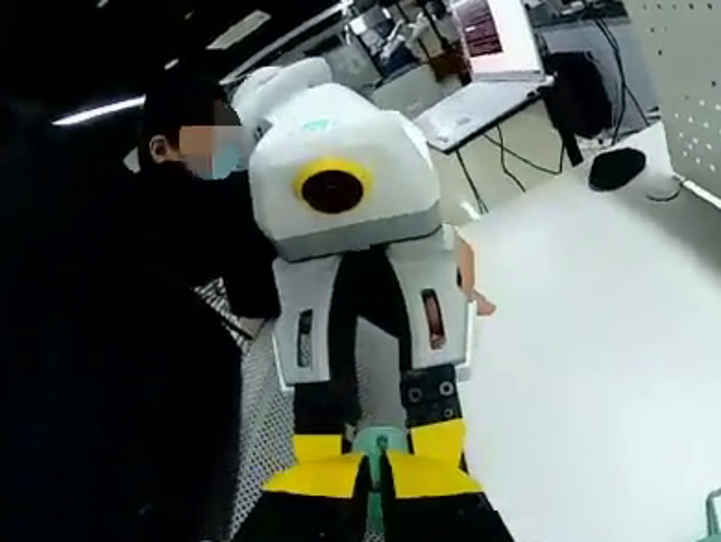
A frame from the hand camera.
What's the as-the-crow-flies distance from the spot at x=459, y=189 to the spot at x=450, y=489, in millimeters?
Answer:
2758
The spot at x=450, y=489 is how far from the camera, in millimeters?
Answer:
83
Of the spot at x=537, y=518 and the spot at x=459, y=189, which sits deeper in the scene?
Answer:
spot at x=459, y=189
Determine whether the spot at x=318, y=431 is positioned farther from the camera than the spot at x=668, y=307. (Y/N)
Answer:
N.
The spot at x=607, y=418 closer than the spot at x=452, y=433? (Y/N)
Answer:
N.
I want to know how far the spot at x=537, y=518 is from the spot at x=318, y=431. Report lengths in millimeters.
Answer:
194
